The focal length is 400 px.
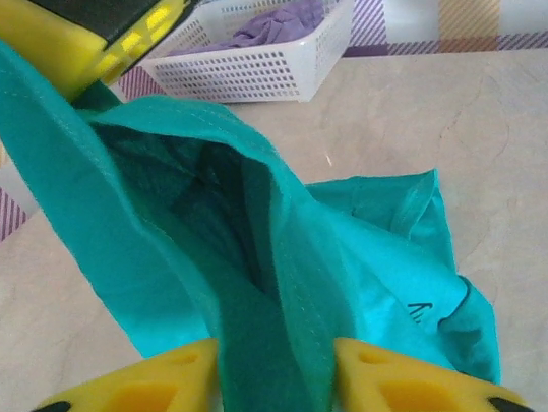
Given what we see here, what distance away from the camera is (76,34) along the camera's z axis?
0.352 feet

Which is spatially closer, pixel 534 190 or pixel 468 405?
pixel 468 405

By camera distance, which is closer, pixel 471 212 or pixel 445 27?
pixel 471 212

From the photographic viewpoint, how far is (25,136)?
0.119m

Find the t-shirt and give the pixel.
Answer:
(159, 228)

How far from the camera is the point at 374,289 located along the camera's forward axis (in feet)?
0.628

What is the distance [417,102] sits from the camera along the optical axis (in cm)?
52.0

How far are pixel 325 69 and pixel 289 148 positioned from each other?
17.2cm

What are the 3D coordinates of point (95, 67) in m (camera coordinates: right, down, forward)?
(-0.053, -0.041, 0.118)

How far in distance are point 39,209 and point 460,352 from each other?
0.602 m

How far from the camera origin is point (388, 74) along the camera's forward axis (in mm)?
595

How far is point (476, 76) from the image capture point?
525 mm

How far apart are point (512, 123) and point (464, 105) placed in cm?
6.8

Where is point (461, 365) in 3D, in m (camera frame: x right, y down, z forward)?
(0.110, 0.094, 0.233)

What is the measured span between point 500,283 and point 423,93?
1.022 feet

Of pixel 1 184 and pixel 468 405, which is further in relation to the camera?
pixel 1 184

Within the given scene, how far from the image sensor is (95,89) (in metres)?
0.133

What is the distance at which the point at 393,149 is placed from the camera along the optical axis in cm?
46.3
